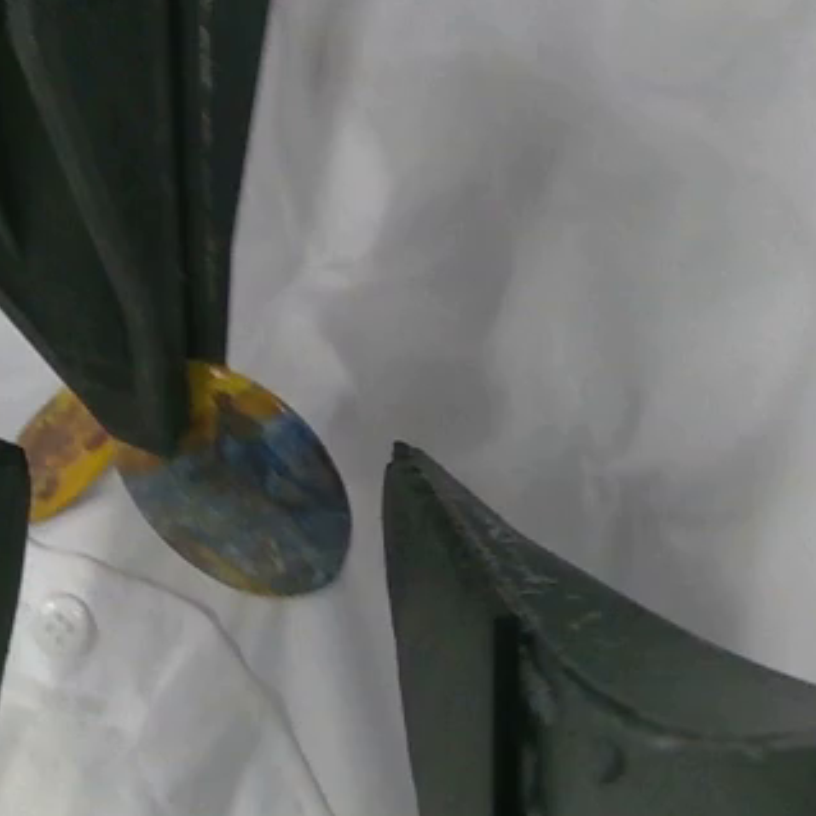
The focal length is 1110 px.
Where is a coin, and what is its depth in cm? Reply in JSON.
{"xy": [239, 500], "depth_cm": 16.7}
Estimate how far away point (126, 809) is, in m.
0.205
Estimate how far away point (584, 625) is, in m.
0.085
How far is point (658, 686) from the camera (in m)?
0.070
